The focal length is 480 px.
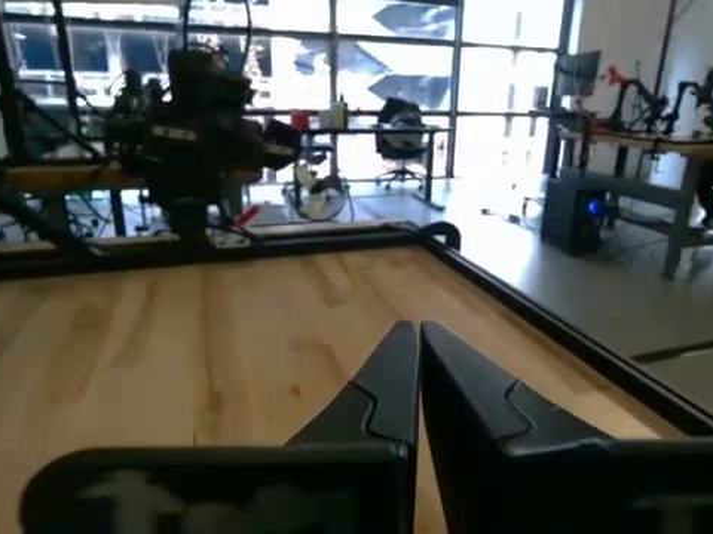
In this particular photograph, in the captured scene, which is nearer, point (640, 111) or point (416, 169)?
point (640, 111)

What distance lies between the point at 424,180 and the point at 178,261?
441.6 centimetres

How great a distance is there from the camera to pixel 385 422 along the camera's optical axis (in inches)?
2.50

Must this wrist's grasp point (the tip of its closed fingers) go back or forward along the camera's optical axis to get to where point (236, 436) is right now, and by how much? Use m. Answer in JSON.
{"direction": "forward", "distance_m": 0.260}

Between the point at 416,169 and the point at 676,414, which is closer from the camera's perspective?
the point at 676,414

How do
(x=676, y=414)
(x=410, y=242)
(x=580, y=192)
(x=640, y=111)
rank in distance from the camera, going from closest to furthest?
(x=676, y=414)
(x=410, y=242)
(x=580, y=192)
(x=640, y=111)

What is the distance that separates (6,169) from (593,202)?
326.2 centimetres

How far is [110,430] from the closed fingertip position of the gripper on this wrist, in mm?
351

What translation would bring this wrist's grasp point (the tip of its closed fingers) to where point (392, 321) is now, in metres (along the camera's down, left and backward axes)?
(0.043, -0.026, -0.441)

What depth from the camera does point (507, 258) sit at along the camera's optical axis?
10.674ft

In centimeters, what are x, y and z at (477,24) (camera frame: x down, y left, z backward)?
(-242.0, -120.8, -474.5)

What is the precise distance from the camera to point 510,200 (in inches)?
178.75

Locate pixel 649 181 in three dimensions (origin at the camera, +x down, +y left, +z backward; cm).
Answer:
(-56.1, -192.8, -307.7)

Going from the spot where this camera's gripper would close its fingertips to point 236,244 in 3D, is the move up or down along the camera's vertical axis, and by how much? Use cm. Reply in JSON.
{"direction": "up", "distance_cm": 5.3}

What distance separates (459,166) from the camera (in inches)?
201.72

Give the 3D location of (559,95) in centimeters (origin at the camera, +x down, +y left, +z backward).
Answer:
(-141.1, -166.8, -388.9)

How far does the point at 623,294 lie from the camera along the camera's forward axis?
2.71 meters

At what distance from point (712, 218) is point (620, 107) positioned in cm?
101.4

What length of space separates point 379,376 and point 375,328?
1.507 feet

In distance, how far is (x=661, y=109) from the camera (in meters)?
3.34

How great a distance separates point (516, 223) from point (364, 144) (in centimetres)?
168.0

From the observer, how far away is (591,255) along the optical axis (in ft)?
10.92

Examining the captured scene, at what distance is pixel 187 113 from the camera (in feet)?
1.94

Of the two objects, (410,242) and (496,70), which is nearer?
(410,242)

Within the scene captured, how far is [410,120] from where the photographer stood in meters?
4.81

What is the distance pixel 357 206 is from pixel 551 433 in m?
4.37

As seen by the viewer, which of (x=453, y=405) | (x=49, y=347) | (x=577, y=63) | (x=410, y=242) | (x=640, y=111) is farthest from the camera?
(x=577, y=63)
